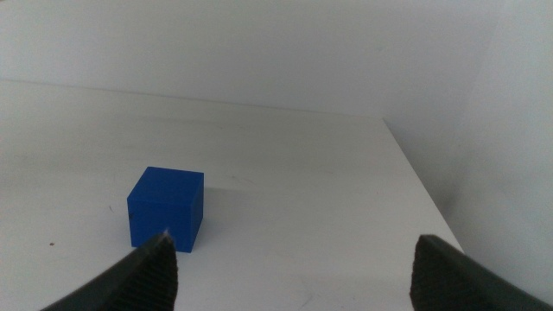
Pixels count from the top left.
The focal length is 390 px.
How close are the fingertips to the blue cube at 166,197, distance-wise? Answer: 223 mm
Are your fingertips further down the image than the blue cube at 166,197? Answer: yes
